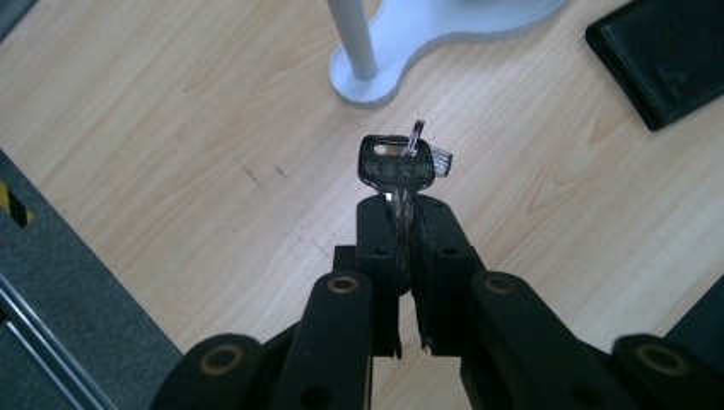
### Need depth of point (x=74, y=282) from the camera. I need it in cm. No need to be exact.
Point (x=74, y=282) sits about 102 centimetres away.

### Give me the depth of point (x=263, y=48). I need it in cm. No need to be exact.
About 32 centimetres.

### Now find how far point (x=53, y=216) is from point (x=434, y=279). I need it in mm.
Just about 1319 millimetres.

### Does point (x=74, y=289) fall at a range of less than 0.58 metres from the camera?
No.

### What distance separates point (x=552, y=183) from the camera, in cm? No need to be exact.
28 centimetres.

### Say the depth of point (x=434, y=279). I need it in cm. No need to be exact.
It's 8 centimetres away.

